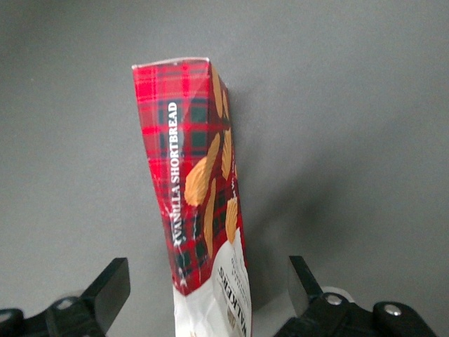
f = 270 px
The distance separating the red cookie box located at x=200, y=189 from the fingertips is 47 millimetres.
